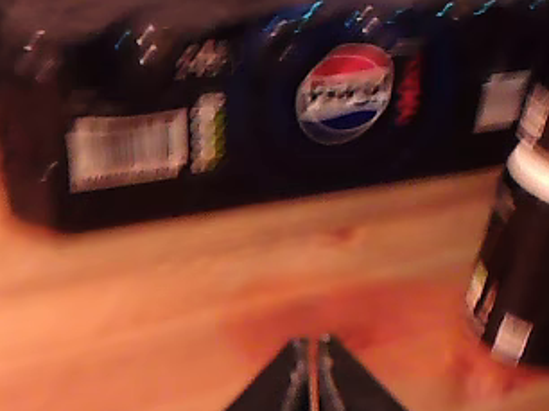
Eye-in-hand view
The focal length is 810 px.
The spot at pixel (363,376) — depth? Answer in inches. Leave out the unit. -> 4.6
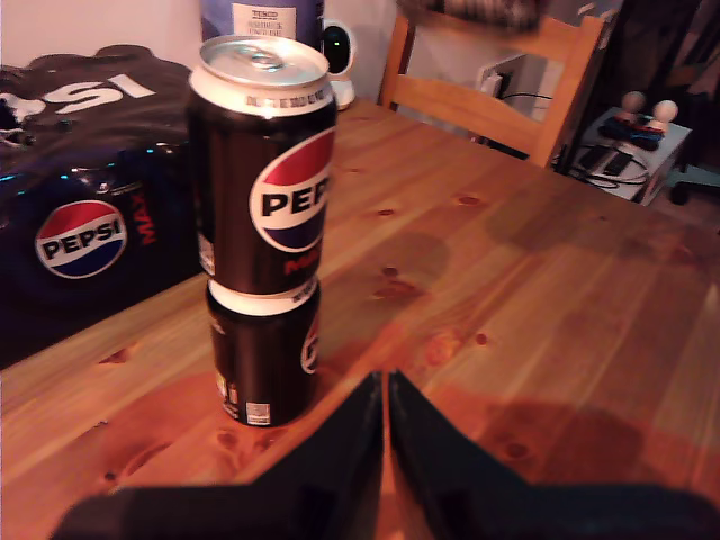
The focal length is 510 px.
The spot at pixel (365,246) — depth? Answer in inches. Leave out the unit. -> 20.0
